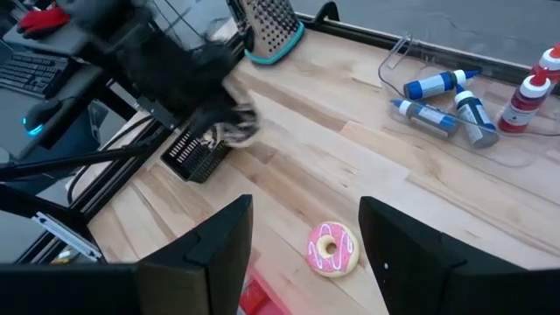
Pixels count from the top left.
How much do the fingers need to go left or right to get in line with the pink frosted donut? Right by 67 millimeters.
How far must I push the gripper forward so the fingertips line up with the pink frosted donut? 239 millimeters.
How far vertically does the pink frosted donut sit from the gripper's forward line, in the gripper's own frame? Down by 234 millimeters.
